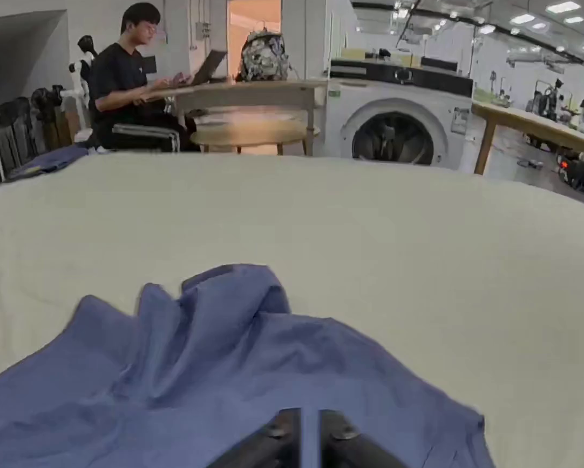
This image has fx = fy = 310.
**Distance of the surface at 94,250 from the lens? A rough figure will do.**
16 in

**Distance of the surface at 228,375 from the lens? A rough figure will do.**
9 in

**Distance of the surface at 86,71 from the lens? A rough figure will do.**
109 in

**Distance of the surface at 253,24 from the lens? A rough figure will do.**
210 in

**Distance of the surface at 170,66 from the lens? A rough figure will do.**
201 in

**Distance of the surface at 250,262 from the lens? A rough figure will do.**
15 in

